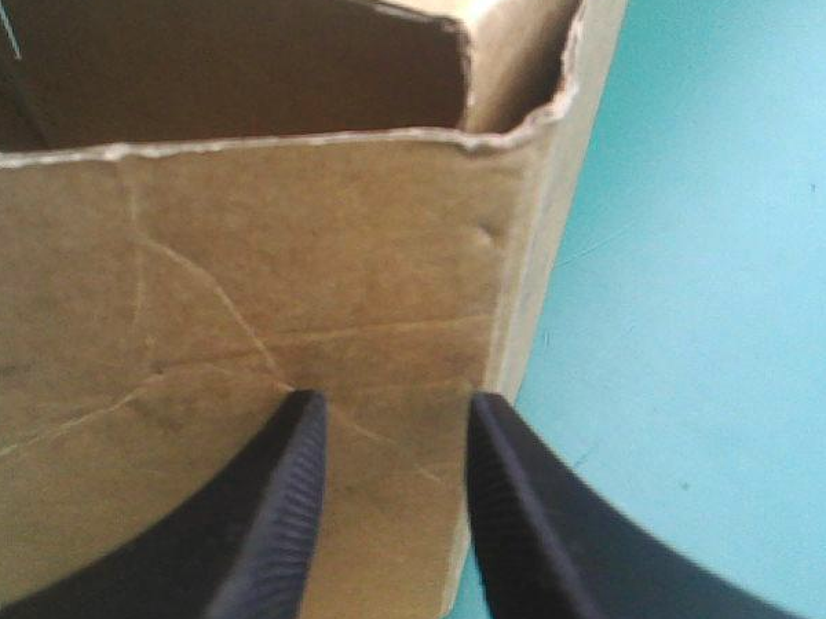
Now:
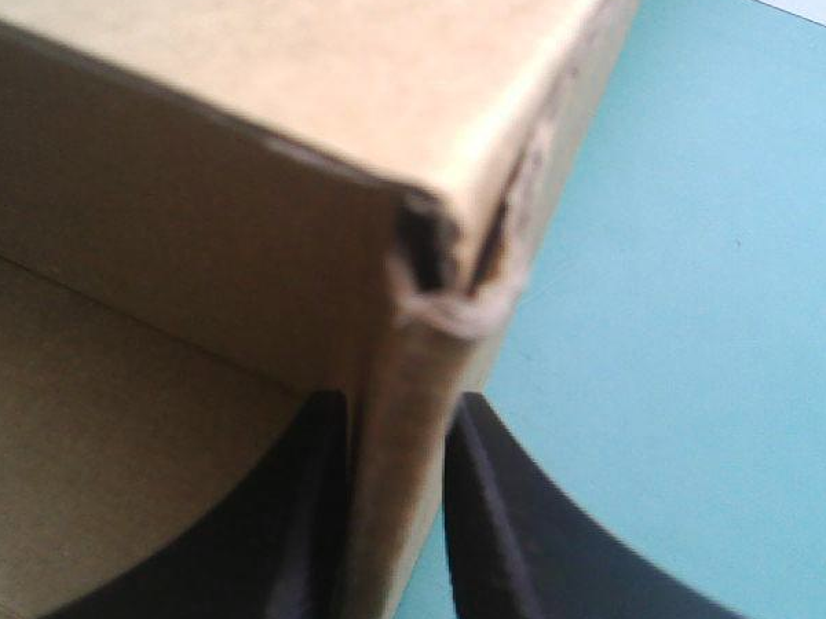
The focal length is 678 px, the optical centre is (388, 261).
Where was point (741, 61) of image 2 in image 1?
[820, 15]
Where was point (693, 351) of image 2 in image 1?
[752, 279]
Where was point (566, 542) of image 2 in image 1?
on the gripper
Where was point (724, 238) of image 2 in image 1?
[792, 180]
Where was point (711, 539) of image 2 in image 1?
[758, 435]
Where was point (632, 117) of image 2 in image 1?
[706, 73]
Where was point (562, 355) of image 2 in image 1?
[627, 283]
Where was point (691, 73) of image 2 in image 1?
[768, 29]
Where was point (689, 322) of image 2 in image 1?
[750, 255]
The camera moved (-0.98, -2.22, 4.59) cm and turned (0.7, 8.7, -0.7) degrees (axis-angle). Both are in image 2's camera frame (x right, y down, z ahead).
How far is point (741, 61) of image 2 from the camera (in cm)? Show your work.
In image 1: (820, 15)
Lens distortion: small
Corrected for the turn = (820, 15) rotated by (-0.7, -8.7, 0.7) degrees = (688, 47)
Parallax in x = 688 - 741 = -53 px
Pixels from centre = 688 - 388 = 300 px
Depth = (focal length · move right - pixels from centre · move ahead) / parallax = (678 · (-0.98) - 300 · 4.59) / (-53) = (-664.44 - 1377) / (-53) = -2041.44 / (-53) = 38.5 cm
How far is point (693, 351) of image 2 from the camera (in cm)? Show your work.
In image 1: (752, 279)
Lens distortion: small
Corrected for the turn = (752, 279) rotated by (-0.7, -8.7, 0.7) degrees = (628, 289)
Parallax in x = 628 - 693 = -65 px
Pixels from centre = 628 - 388 = 240 px
Depth = (focal length · move right - pixels from centre · move ahead) / parallax = (678 · (-0.98) - 240 · 4.59) / (-65) = (-664.44 - 1101.6) / (-65) = -1766.04 / (-65) = 27.2 cm
